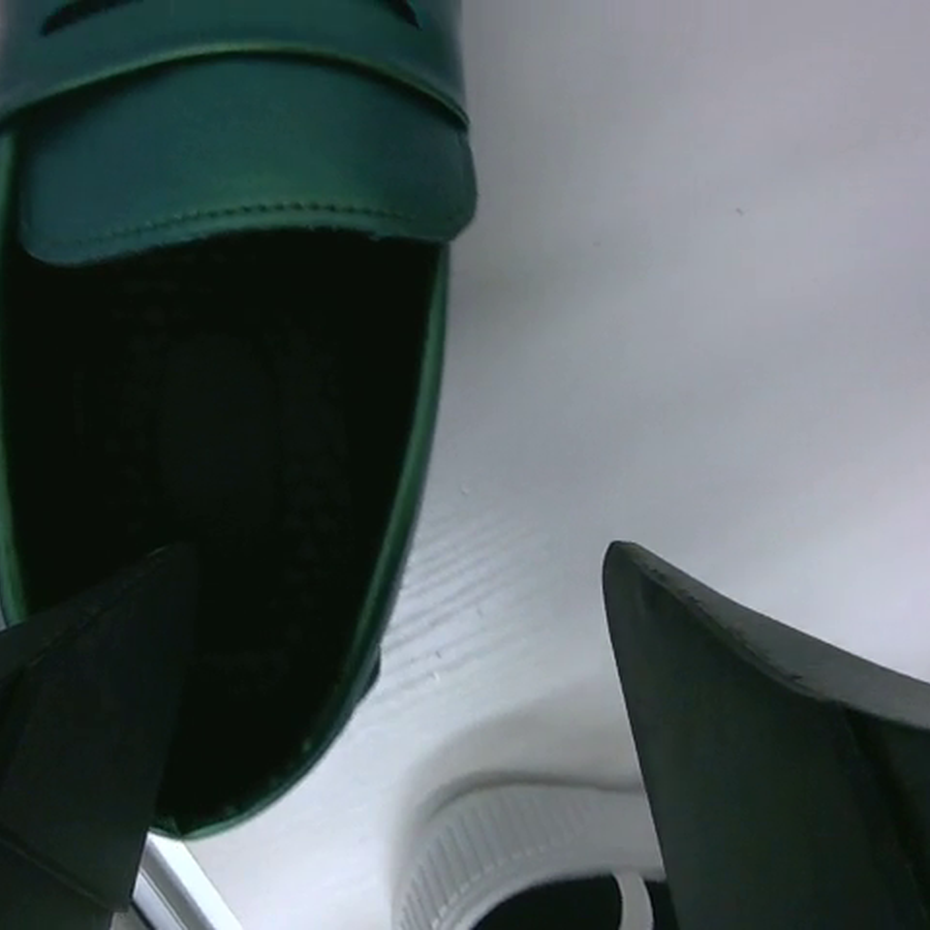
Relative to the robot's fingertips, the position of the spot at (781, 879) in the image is lower.
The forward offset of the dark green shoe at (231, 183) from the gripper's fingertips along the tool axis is 24 millimeters.
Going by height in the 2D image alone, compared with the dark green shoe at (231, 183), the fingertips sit lower.
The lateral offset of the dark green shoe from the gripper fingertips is 26 millimeters left.
